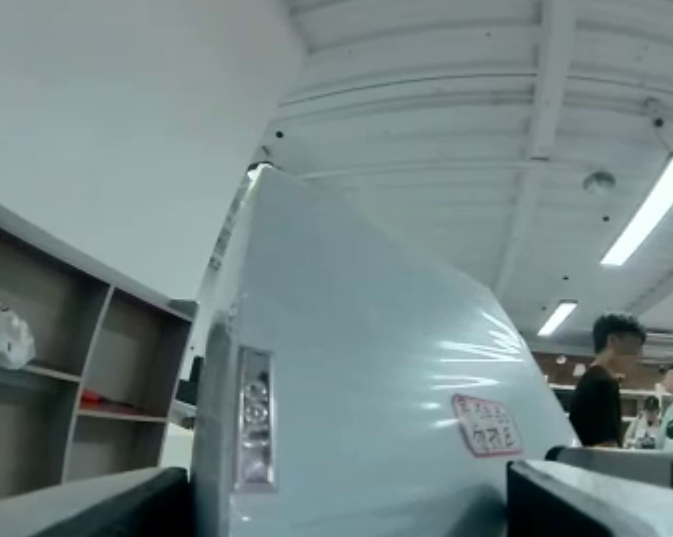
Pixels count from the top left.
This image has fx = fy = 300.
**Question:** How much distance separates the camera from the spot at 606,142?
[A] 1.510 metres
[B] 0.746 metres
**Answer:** [A] 1.510 metres

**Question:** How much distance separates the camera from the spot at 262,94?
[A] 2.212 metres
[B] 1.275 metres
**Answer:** [B] 1.275 metres

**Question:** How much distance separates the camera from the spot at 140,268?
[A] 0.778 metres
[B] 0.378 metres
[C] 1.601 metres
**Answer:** [A] 0.778 metres

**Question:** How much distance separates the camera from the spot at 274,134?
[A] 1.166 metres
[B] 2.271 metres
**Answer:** [B] 2.271 metres

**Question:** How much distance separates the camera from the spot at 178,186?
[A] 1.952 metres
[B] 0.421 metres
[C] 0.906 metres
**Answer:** [C] 0.906 metres

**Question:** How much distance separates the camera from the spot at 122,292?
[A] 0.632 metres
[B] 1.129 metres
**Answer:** [A] 0.632 metres

